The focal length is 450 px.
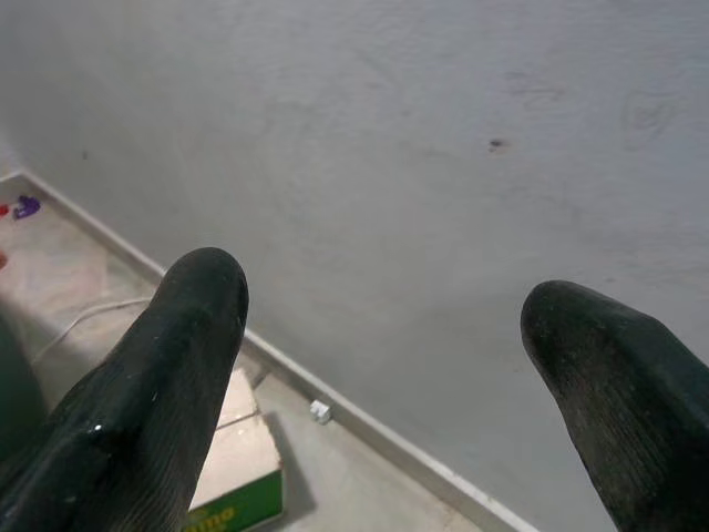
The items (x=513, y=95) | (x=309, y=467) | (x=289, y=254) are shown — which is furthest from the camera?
(x=309, y=467)

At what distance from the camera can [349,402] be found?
2.755ft

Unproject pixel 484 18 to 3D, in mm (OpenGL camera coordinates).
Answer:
(98, 194, -351)

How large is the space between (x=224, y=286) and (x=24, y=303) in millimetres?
1205

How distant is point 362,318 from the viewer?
66.4cm

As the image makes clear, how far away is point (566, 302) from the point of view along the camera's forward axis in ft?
0.295

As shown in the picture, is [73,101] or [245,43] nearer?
[245,43]

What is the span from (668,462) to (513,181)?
377 mm

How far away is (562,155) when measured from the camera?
37.3 centimetres

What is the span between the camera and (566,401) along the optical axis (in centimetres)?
8.6

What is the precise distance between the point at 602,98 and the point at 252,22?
361 millimetres

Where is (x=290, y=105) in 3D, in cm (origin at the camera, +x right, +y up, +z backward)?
(-8.1, 18.5, -52.0)

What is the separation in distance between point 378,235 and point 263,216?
213 mm

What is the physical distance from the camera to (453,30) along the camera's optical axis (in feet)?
1.213

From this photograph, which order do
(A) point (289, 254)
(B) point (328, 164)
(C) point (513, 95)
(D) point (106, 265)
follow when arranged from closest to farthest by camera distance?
(C) point (513, 95)
(B) point (328, 164)
(A) point (289, 254)
(D) point (106, 265)

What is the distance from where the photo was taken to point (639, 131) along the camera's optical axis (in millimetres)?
330

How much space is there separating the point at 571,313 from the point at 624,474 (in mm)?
29

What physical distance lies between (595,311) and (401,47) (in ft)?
1.254

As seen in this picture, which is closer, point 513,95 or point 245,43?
point 513,95

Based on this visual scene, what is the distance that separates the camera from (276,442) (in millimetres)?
858

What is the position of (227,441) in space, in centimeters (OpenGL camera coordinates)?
(-20.6, -27.4, -69.4)

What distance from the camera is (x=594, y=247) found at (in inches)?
15.67
